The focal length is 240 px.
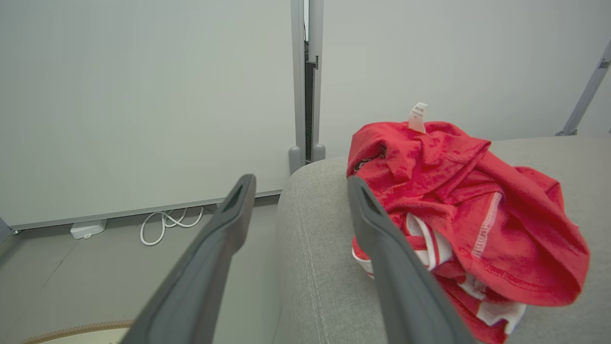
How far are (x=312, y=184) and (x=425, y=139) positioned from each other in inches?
7.94

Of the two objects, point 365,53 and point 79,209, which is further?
point 79,209

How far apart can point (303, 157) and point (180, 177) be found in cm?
38.2

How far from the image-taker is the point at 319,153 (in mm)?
752

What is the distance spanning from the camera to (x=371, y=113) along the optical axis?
28.08 inches

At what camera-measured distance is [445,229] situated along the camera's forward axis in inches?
6.76

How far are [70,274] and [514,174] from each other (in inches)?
38.54

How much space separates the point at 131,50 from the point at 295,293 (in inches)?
24.05

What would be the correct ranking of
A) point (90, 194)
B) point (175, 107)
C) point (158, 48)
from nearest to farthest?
point (158, 48)
point (175, 107)
point (90, 194)

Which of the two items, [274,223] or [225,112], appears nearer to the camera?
[225,112]

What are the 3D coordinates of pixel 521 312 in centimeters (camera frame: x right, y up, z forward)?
(17.6, -11.4, 17.5)

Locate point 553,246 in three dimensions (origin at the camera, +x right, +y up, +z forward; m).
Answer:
(0.182, -0.055, 0.157)

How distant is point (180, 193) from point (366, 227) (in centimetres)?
77.2

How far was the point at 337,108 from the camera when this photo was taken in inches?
26.98

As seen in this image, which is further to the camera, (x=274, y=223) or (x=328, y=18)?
(x=274, y=223)

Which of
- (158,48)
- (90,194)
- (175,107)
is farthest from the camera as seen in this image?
(90,194)

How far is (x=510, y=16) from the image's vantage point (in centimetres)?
61.6

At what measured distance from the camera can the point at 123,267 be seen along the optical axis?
64.2cm

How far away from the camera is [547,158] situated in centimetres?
40.3

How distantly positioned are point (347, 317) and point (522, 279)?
0.139 m

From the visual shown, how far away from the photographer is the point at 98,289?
582mm

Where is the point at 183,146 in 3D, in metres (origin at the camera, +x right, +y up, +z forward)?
(-0.337, 0.066, 0.656)

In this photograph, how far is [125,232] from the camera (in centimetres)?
74.9
